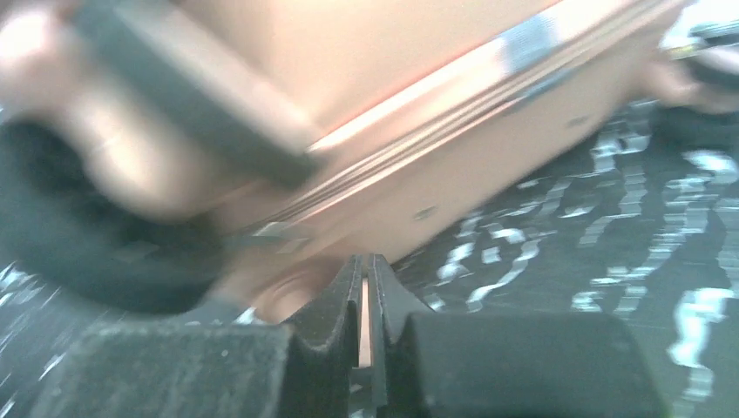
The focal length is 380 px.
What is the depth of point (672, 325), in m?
0.203
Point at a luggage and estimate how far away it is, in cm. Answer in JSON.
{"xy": [327, 121], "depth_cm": 14.1}
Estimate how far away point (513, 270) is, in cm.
24.1
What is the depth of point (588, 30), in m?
0.175
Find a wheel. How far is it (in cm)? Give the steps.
Location: (699, 130)
Edges: (694, 147), (697, 112)
Size in pixels = √((697 - 694)² + (147 - 112)²) = 35 px
Actual size ≈ 2.6 cm
Depth = focal length · actual size / size in pixels = 380 · 2.6 / 35 = 28.2 cm
